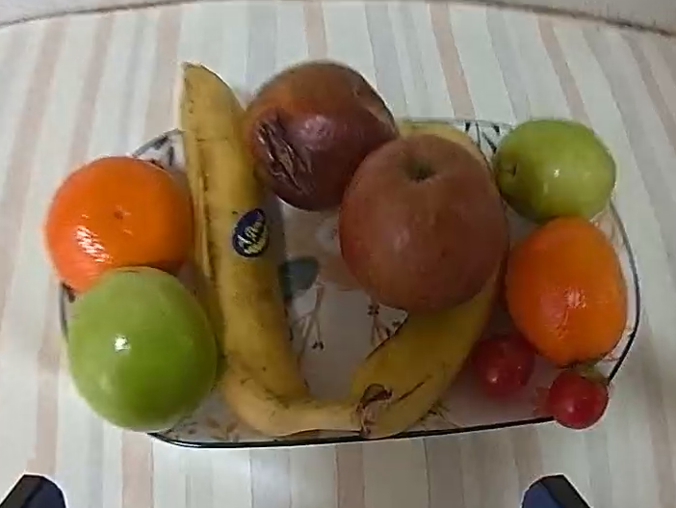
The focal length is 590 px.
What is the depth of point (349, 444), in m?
0.255
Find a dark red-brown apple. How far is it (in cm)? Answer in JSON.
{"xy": [422, 211], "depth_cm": 19.6}
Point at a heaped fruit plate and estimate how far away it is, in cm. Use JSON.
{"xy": [336, 324], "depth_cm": 26.9}
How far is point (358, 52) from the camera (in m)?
0.339
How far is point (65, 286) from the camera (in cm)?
24.3
